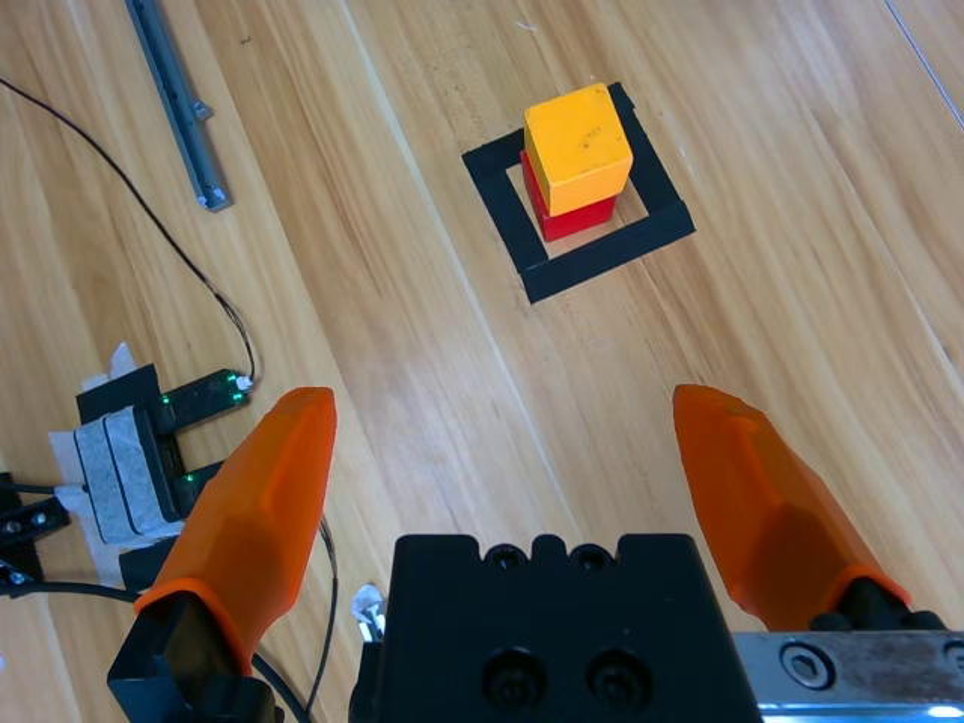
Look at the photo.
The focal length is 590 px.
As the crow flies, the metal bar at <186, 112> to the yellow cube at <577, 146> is 10 inches.
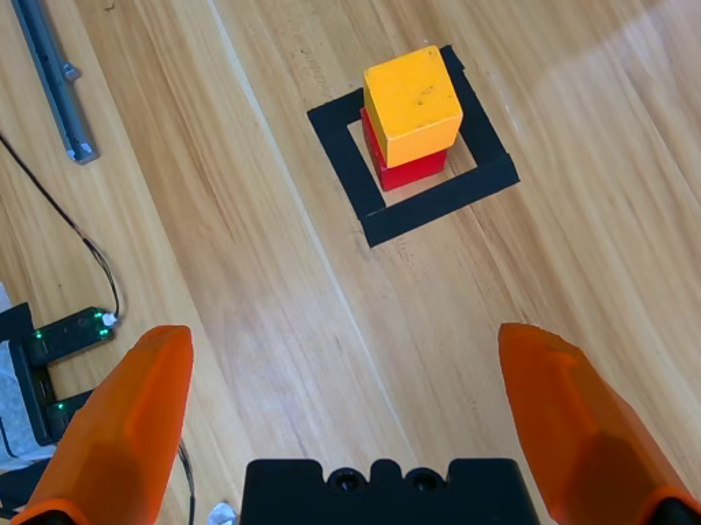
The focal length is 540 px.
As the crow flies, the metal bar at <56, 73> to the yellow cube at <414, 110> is 10 inches.
